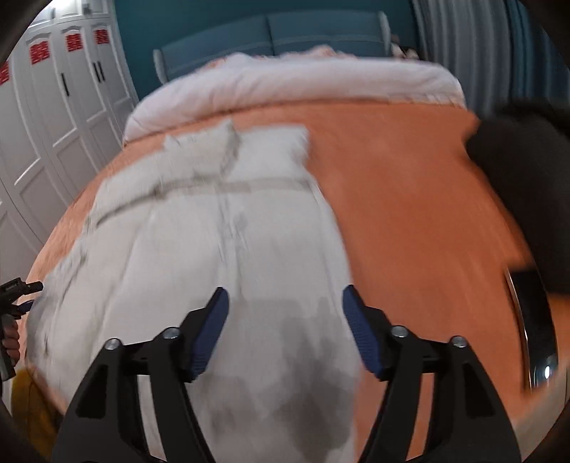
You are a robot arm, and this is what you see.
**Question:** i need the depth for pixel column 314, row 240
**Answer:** ~0.197 m.

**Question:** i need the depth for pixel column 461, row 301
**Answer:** ~0.151 m.

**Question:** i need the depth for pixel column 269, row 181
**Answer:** ~0.294 m.

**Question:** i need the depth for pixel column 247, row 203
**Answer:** ~0.260 m.

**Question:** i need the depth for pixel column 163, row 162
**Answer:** ~0.443 m.

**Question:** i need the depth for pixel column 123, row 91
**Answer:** ~1.357 m.

